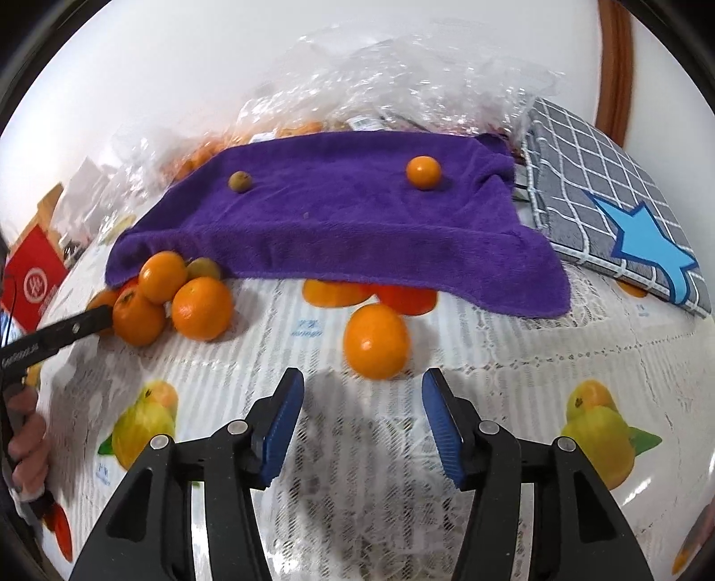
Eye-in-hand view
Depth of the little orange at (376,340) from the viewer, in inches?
Somewhere near 4 in.
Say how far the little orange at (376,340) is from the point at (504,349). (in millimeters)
Roughly 70 mm.
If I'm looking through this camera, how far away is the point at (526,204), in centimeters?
Maybe 22 cm.
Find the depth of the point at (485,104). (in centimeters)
25 cm from the camera.
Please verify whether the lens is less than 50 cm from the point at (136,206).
Yes
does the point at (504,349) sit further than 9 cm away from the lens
Yes
